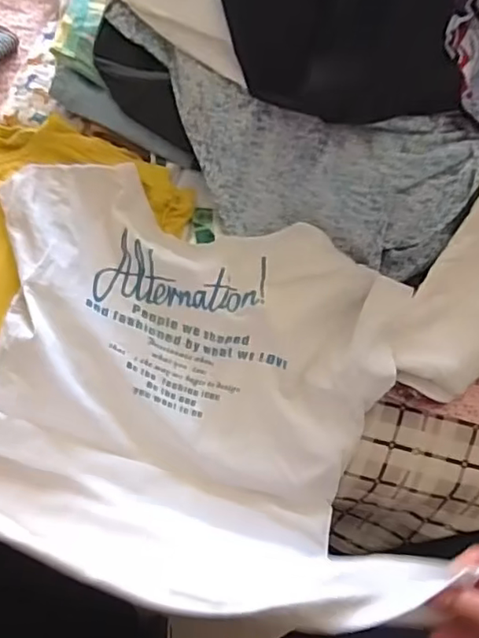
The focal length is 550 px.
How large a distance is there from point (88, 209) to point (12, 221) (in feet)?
0.251

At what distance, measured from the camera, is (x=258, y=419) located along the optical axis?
55.7cm

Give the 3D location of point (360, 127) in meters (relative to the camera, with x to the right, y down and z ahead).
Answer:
(0.101, -0.159, 0.567)

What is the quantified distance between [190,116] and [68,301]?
0.209 metres

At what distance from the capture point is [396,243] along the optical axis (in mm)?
574

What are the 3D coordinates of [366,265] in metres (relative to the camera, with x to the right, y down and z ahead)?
(0.119, -0.044, 0.591)

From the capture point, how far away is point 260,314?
55.9 centimetres

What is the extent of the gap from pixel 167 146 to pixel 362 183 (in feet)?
0.653

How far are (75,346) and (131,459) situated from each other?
0.125 m

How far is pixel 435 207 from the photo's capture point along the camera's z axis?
54.8 cm

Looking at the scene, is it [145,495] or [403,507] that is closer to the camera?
[145,495]

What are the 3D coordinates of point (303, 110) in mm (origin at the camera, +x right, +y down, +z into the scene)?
(49, -170, 546)

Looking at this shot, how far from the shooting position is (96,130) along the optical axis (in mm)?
610

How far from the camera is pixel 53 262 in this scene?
54.9cm

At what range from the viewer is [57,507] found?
1.137 feet

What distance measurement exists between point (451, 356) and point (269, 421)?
0.571 ft

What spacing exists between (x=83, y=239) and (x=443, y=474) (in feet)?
1.431

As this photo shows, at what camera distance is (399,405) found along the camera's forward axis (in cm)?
57.6

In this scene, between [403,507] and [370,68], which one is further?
[403,507]

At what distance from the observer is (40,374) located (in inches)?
19.96
